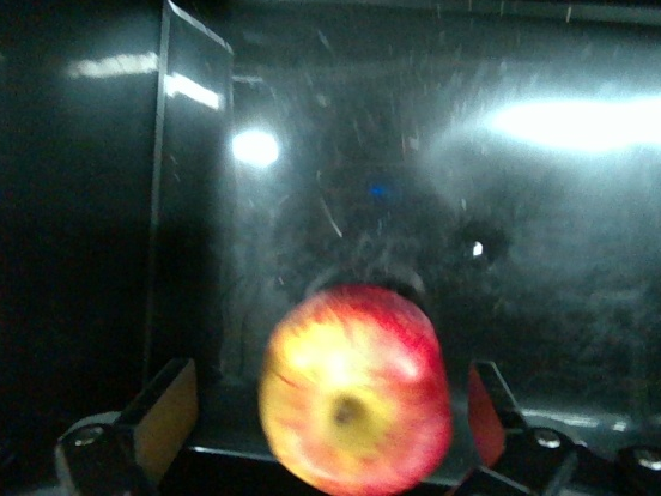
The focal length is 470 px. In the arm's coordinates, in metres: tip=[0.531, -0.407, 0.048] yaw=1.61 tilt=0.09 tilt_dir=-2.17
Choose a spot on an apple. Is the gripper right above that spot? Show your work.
Apple: pixel (355, 388)
Going straight down, the gripper lands at: (332, 389)
Offset right in the image: about 0.010 m
Offset up in the image: about 0.008 m
Image right, in the arm's axes = (cos(yaw), sin(yaw)) = (cos(1.61), sin(1.61)) = (-0.039, 0.999)
Image up, in the arm's axes = (-sin(yaw), cos(yaw)) = (-0.999, -0.039)
Move = offset right * image right + offset up * image up = 0.010 * (-0.039, 0.999) + 0.008 * (-0.999, -0.039) = (-0.008, 0.010) m
Target = tip + move = (0.531, -0.407) + (-0.008, 0.010) = (0.523, -0.397) m
Distance to move = sqrt((-0.008)^2 + 0.010^2) = 0.013 m
Lined up (within 0.02 m)? 0.013 < 0.02, so yes
